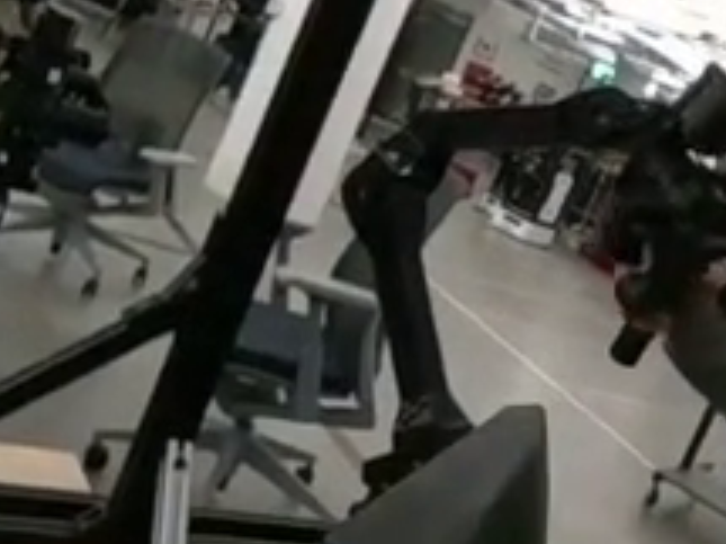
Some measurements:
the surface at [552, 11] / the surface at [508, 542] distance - 5.34 m
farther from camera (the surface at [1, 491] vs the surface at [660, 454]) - the surface at [660, 454]
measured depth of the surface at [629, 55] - 5.12 m
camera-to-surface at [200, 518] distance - 1.01 m
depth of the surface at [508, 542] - 0.09 m
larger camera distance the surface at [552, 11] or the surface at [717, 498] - the surface at [552, 11]
